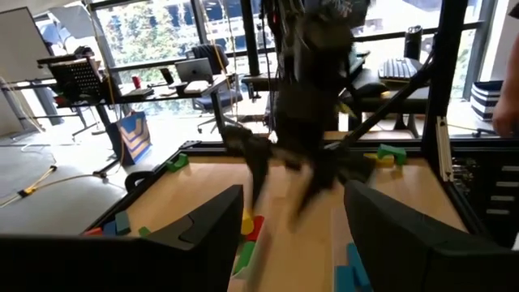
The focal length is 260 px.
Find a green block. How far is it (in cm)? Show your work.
Position in the image: (386, 150)
Endpoints: (378, 149), (405, 158)
Size in pixels = √((405 - 378)² + (158 - 149)²) = 28 px
True size ≈ 6.8 cm
Distance from the camera = focal length × true size / size in pixels = 260 × 6.8 / 28 = 63.1 cm
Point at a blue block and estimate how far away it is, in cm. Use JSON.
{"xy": [345, 268], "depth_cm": 38.8}
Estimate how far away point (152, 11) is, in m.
3.202
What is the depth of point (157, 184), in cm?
73.0
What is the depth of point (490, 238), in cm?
42.8
